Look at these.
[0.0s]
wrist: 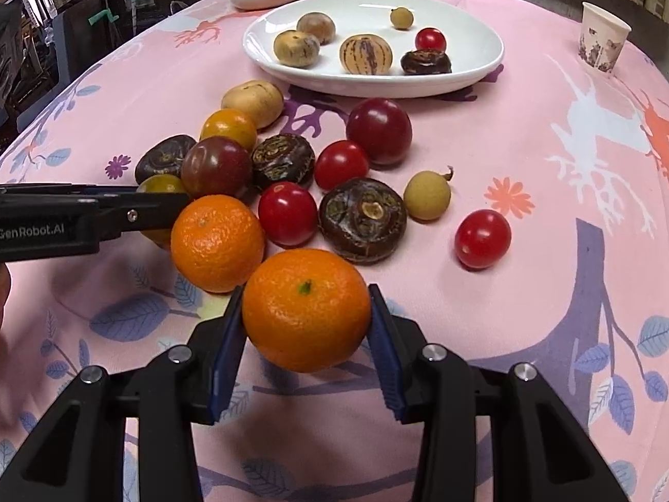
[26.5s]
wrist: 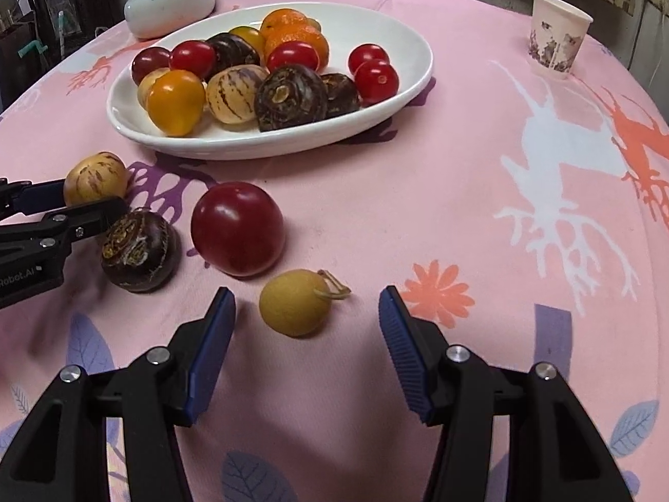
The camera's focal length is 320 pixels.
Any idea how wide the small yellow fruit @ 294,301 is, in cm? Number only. 2.7
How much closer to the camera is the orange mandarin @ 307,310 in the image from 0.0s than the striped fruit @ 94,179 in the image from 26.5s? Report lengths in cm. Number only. 5.6
